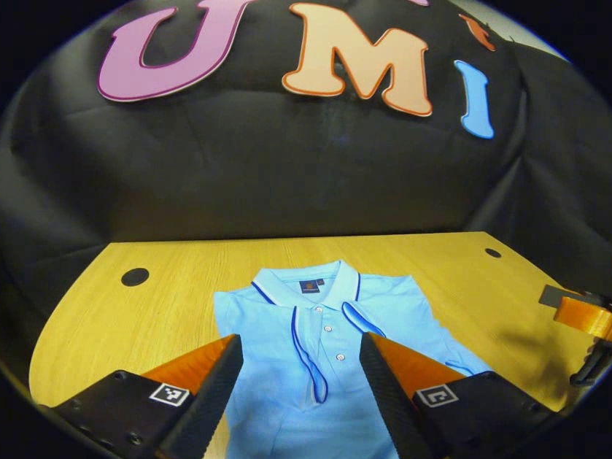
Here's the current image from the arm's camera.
Depth estimate for the wooden table at <152, 319>, please. Answer in inches.
The wooden table at <152, 319> sits about 8.8 inches away.
Find the depth of the light blue polo shirt at <305, 385>. Answer in inches.
About 6.5 inches.
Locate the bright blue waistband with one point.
There isn't a bright blue waistband in this view.
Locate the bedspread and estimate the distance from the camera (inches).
The camera can't see the bedspread from here.
Measure pixel <386, 319> to the black cloth wall at <289, 181>, straight line. Answer in inches.
Looks like 12.2 inches.
